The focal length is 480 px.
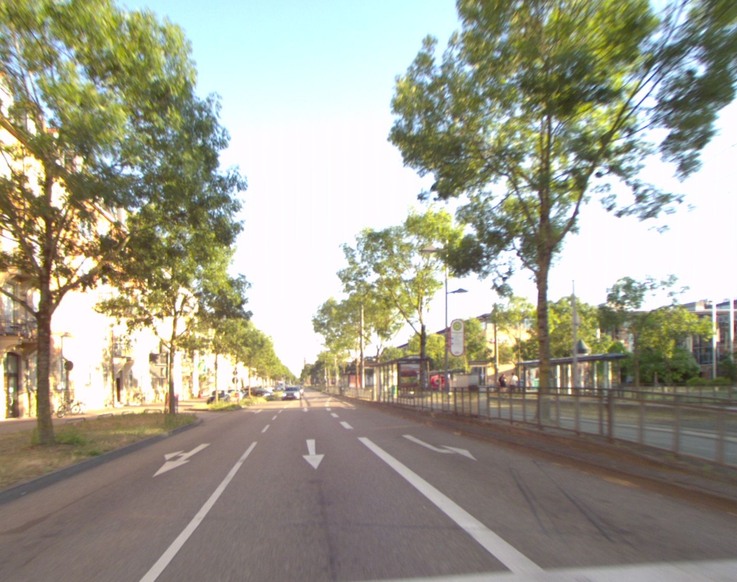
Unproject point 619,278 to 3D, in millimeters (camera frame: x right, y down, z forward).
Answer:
(12458, -382, 26245)

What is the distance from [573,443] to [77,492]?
9.32 meters

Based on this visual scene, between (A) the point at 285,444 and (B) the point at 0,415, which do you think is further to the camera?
(B) the point at 0,415

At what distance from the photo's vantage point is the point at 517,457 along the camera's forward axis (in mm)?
9967

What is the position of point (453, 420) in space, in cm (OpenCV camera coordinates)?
(279, 434, 1583)

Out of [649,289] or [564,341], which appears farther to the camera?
[564,341]

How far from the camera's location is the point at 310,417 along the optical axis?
2265cm

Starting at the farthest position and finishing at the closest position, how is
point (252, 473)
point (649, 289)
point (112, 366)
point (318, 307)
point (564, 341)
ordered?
1. point (564, 341)
2. point (318, 307)
3. point (112, 366)
4. point (649, 289)
5. point (252, 473)

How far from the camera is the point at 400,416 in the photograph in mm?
21310

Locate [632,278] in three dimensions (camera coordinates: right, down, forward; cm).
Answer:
(1276, -34, 2564)

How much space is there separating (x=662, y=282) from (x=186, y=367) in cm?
5083

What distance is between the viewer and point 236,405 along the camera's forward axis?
32.2m

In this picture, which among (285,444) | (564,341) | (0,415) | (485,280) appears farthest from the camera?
(564,341)

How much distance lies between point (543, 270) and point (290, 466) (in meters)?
7.82

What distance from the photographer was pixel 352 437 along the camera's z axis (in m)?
14.4

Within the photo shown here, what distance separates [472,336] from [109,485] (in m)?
45.3

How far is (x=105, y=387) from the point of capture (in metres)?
33.9

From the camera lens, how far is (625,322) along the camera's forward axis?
2494cm

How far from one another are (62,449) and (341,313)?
28.9m

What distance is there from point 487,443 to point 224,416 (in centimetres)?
1761

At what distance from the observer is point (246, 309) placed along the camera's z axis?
24.5 m

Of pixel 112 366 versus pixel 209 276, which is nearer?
pixel 209 276

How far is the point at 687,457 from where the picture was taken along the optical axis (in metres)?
8.00
